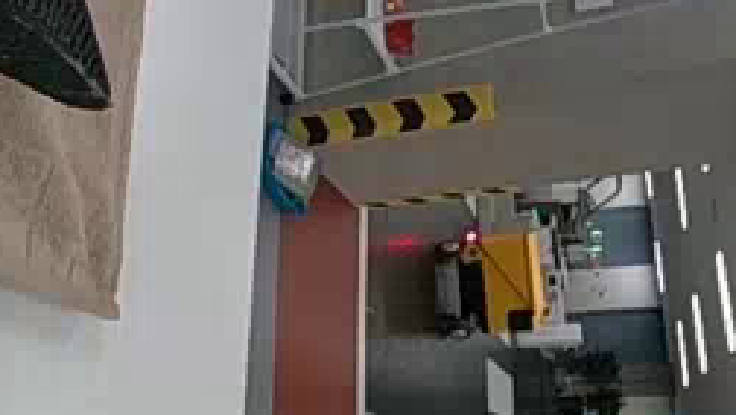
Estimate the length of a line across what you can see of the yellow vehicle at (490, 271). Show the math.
Real size ≈ 68.9 cm
Edges: (489, 237), (494, 330)
Size in the image = √((494 - 489)² + (330 - 237)²) = 93 px
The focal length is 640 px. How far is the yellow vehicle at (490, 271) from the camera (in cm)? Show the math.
Distance from the camera = focal length × real size / size in the image = 640 × 68.9 / 93 = 474.2 cm
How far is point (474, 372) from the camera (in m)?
5.93
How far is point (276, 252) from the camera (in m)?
2.37
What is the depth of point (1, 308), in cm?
30.2
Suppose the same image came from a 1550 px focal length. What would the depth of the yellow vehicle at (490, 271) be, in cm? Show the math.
Distance from the camera = focal length × real size / size in the image = 1550 × 68.9 / 93 = 1148.3 cm
